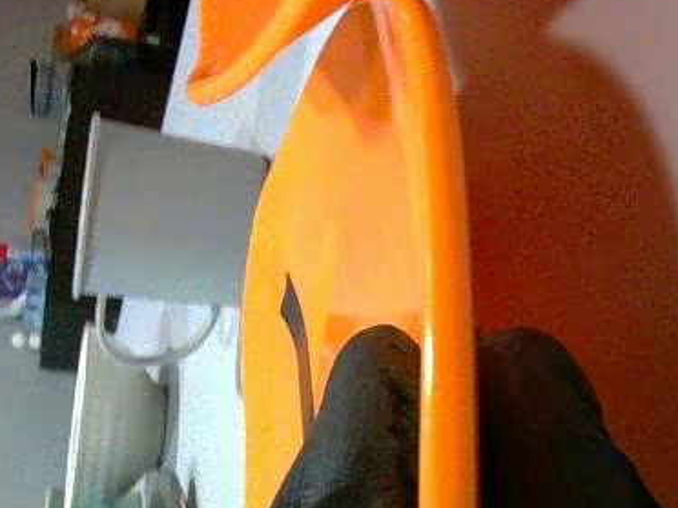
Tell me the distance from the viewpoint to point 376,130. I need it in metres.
I'd estimate 0.142 m.
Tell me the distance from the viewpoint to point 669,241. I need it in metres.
I'd estimate 0.106 m.
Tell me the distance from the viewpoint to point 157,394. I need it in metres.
I'd estimate 0.581 m.
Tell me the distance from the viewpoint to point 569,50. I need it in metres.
I'd estimate 0.135 m.
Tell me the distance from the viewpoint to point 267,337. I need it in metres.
I'd estimate 0.257 m.
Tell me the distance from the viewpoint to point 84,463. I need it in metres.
I'd estimate 0.524 m.
